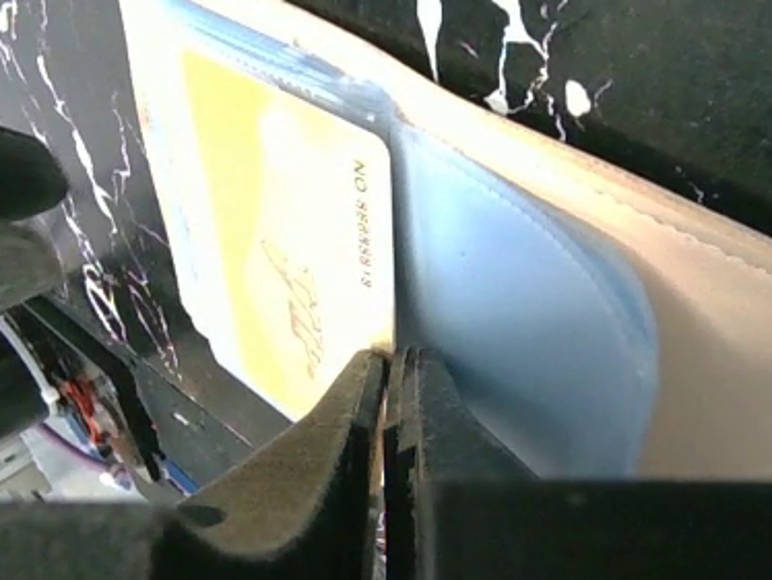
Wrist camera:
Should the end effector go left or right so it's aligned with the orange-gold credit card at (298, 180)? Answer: Left.
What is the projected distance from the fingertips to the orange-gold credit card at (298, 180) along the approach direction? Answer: 0.9 inches.
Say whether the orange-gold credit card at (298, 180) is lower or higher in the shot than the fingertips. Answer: Higher.
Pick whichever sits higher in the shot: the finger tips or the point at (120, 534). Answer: The finger tips.
